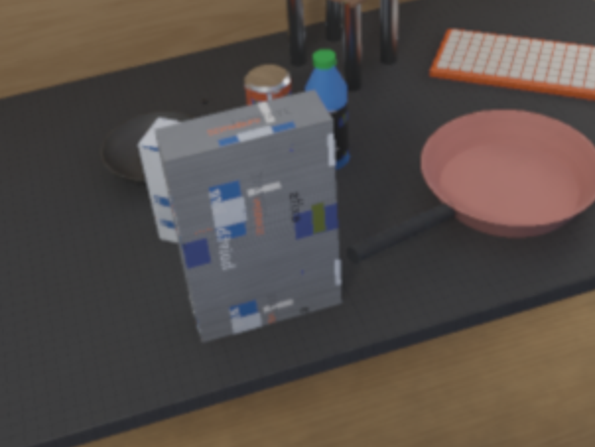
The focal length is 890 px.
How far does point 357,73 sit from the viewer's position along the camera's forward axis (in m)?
1.413

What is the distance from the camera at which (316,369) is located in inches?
42.23

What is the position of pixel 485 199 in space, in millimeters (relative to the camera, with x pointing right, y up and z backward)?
(257, 34, -1230)

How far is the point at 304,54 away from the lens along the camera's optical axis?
148.6 cm

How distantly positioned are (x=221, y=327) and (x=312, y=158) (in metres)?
0.261

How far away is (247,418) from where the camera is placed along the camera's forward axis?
1.846 m

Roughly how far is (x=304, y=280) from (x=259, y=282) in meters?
0.058

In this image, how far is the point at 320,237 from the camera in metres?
1.027

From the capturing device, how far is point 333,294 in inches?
43.41

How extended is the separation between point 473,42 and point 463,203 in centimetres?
38.4

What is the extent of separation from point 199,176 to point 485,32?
0.806 meters

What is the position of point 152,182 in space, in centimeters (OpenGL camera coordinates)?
(-18.8, 5.4, -114.3)

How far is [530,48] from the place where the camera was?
4.791 feet

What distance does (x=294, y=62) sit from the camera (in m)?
1.492
